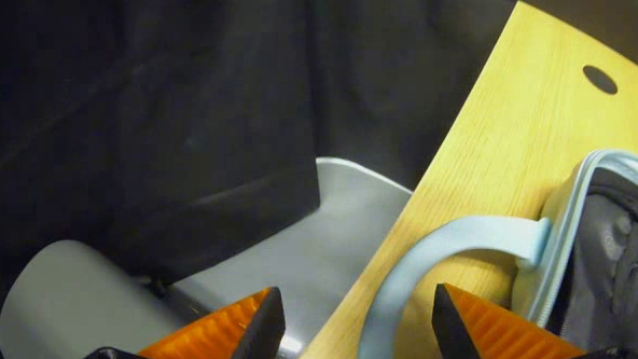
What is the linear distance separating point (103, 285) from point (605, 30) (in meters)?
0.859

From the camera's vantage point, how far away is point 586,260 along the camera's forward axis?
15.2cm

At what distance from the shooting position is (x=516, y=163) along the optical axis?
235mm

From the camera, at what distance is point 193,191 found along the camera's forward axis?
69.5 cm

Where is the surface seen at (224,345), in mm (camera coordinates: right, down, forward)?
(-32, 60, 96)

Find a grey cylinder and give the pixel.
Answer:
[68, 306]

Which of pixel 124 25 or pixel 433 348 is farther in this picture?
pixel 124 25

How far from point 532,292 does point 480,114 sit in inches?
7.26

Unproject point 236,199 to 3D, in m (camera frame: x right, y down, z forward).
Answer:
(-0.194, 0.056, 0.794)

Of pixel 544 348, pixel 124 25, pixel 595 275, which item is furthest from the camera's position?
pixel 124 25

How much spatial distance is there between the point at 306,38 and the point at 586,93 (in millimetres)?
521

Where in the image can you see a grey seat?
(310,242)

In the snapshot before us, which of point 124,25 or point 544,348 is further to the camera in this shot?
point 124,25

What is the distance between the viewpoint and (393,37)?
0.591m

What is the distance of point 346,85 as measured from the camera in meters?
0.755

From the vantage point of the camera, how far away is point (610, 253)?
15.5 cm

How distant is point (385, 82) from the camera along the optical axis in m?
0.703

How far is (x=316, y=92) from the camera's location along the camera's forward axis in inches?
30.82

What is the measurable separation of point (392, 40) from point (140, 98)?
470 millimetres
